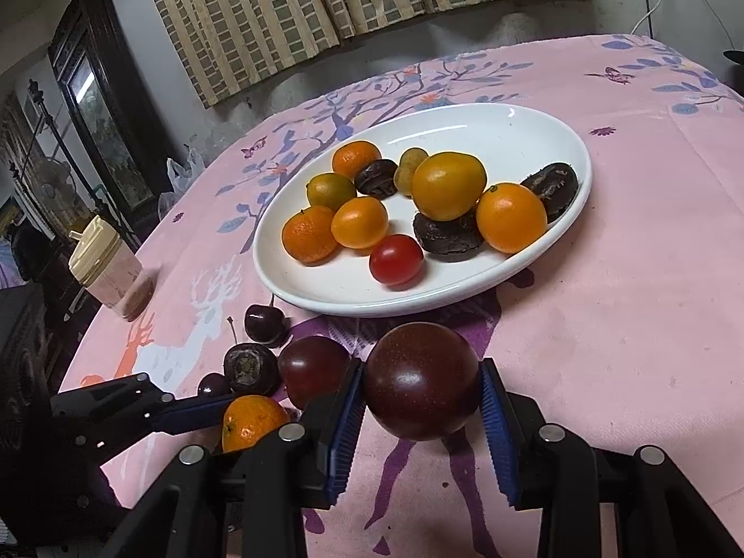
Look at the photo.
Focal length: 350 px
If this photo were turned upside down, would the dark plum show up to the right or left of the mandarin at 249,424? left
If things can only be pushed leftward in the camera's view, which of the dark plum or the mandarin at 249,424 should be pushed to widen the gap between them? the mandarin
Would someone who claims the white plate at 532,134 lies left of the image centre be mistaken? yes
